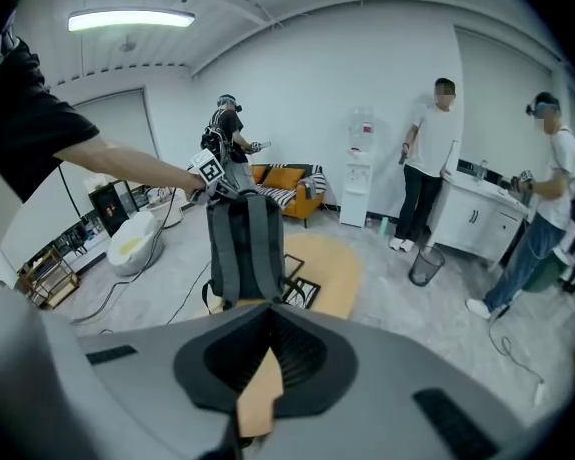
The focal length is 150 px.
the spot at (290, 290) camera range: 0.57 m.
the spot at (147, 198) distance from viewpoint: 2.01 m.
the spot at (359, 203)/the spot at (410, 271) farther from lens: The spot at (359, 203).
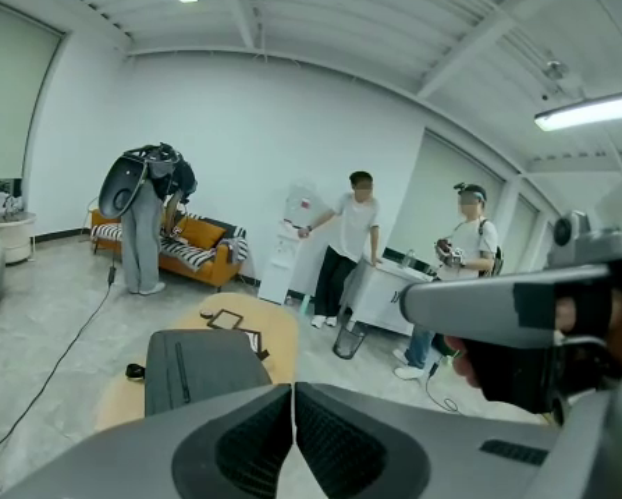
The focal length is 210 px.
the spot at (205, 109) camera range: 1.99 m.
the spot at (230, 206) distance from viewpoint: 2.17 m.
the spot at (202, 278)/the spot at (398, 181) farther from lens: The spot at (398, 181).
